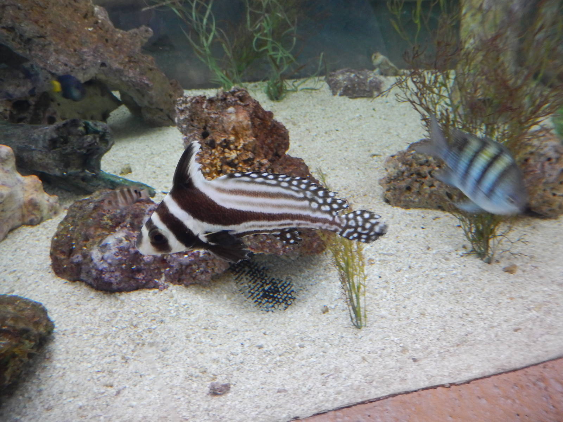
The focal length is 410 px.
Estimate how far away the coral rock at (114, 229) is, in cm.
56.0
